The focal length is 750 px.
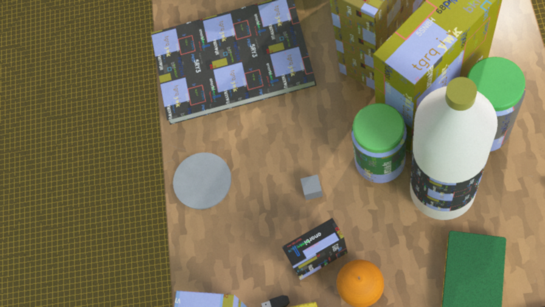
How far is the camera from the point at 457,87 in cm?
74.5

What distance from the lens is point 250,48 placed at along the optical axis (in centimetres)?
113.5

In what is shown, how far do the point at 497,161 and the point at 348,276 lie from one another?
0.890 feet

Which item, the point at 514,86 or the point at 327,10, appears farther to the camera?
the point at 327,10

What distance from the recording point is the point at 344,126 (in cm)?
108.5

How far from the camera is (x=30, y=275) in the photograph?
206.2 cm

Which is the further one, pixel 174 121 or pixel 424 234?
pixel 174 121

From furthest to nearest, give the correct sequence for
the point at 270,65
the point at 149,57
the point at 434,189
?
the point at 149,57
the point at 270,65
the point at 434,189

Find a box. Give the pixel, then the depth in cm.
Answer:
(315,248), 93.8 cm

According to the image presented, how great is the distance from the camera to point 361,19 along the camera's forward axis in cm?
93.0

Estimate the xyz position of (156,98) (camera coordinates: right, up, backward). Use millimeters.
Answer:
(-341, 160, -2202)

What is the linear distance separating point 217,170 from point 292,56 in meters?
0.20

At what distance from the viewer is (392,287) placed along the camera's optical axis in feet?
3.26

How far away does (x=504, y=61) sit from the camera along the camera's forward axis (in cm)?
92.3

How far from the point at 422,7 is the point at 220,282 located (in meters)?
0.45

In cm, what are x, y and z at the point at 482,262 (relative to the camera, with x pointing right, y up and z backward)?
(27.0, -13.9, -96.2)

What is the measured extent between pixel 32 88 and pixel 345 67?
4.777 ft

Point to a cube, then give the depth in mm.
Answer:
(311, 187), 1033 mm

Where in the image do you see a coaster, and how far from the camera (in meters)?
[202, 181], 1.083 meters

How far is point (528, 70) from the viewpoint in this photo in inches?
42.25
